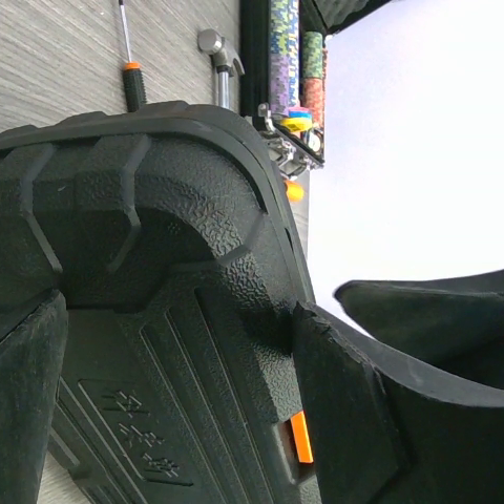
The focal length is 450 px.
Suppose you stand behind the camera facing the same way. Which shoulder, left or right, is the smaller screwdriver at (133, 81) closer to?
Left.
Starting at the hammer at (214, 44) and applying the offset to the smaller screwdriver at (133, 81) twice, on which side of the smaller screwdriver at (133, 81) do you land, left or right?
Left.
